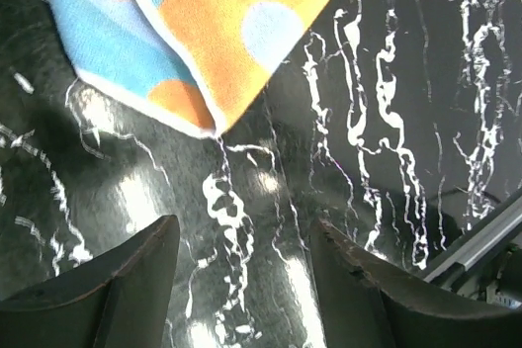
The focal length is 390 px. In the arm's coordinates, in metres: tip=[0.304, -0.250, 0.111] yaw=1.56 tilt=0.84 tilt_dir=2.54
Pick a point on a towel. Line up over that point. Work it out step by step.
Towel: pixel (178, 27)
Spot straight below the gripper: (156, 183)
Gap right in the image ~ 0.008 m
Gap up in the image ~ 0.088 m
Image right, in the arm's axes = (cos(yaw), sin(yaw)) = (cos(1.56), sin(1.56)) = (0.011, 1.000)
Image up, in the arm's axes = (-sin(yaw), cos(yaw)) = (-1.000, 0.011)
Move = gap right * image right + gap up * image up = 0.008 * (0.011, 1.000) + 0.088 * (-1.000, 0.011) = (-0.088, 0.009) m
Goal = tip + move = (0.304, -0.250) + (-0.088, 0.009) = (0.216, -0.241) m
Length of the move = sqrt((-0.088)**2 + 0.009**2) = 0.088 m
Lined up before moving (within 0.02 m)? 0.088 >= 0.02, so no
